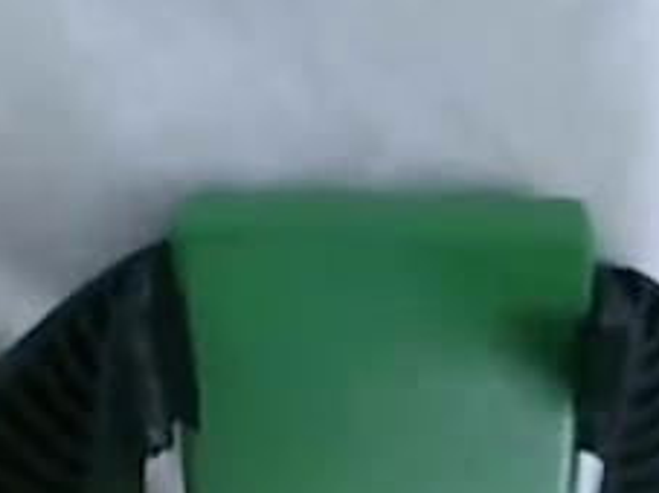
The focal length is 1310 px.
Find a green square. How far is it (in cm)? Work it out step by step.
Position in the image: (384, 340)
Edge pixels: (200, 378), (574, 389)
Apparent size = √((574 - 200)² + (389 - 378)²) = 374 px
Real size ≈ 3.5 cm
Distance = focal length · real size / apparent size = 1310 · 3.5 / 374 = 12.3 cm
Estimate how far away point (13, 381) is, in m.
0.105
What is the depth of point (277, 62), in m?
0.115
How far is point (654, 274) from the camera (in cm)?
12.3
